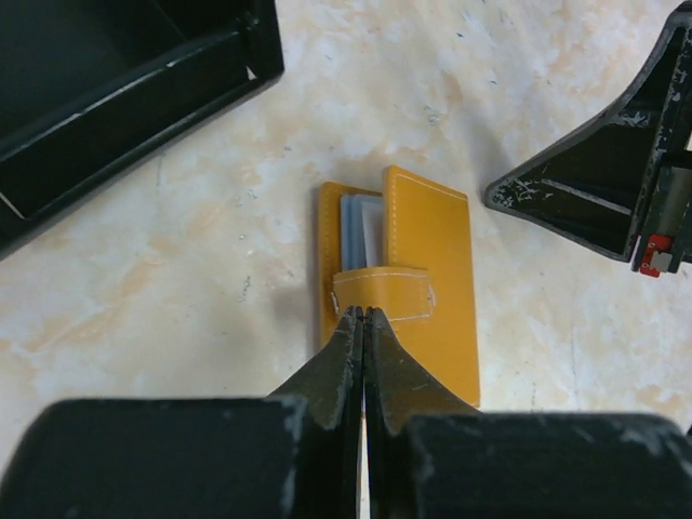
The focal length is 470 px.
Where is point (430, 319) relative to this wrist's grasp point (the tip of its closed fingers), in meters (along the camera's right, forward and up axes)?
(0.029, 0.043, -0.006)

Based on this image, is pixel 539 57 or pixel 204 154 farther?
pixel 539 57

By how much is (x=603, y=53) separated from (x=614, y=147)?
19.8 centimetres

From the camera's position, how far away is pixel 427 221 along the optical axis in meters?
0.200

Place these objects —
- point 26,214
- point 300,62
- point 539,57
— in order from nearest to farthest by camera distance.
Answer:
point 26,214 → point 300,62 → point 539,57

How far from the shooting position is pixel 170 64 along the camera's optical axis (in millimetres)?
149

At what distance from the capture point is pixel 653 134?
0.183 meters

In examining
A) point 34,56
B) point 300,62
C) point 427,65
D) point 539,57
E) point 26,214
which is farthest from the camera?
point 539,57

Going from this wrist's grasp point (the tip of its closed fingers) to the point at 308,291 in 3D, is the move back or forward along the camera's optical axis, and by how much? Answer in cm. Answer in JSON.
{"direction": "forward", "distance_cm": 5.6}

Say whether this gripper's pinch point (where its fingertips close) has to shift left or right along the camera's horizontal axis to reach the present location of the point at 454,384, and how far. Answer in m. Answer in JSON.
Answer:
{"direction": "right", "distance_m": 0.041}

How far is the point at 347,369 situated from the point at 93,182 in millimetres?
105

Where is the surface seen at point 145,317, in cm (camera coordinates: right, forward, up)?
(-7.4, 17.5, -2.1)

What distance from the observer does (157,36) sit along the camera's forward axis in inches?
7.64

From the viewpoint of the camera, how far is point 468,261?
222mm

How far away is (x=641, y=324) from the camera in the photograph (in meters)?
0.309

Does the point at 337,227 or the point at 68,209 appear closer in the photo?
the point at 68,209

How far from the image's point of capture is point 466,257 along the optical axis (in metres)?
0.221

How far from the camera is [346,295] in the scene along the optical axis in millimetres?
174

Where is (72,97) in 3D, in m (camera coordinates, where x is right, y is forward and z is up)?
(-0.101, 0.176, 0.060)

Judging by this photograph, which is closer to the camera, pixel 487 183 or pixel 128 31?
pixel 128 31

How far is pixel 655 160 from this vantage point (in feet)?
0.581

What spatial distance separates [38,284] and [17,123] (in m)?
0.057

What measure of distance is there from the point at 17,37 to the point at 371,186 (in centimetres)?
15.0

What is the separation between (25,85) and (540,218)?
9.00 inches

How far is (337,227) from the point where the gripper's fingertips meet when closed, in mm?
69

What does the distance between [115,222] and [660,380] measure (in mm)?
343

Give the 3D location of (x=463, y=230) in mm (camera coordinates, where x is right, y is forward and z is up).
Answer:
(56, 222, 14)
